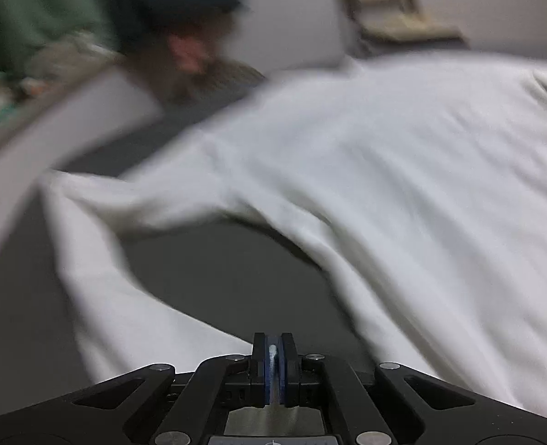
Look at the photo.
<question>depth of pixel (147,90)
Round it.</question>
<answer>about 143 cm</answer>
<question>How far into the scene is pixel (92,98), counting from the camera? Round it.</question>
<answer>about 97 cm</answer>
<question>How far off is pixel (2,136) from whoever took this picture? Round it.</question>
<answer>about 55 cm</answer>
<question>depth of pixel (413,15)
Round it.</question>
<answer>about 138 cm</answer>
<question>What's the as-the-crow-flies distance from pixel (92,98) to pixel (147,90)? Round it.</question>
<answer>about 50 cm</answer>
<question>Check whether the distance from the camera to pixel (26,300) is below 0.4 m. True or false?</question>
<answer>true</answer>
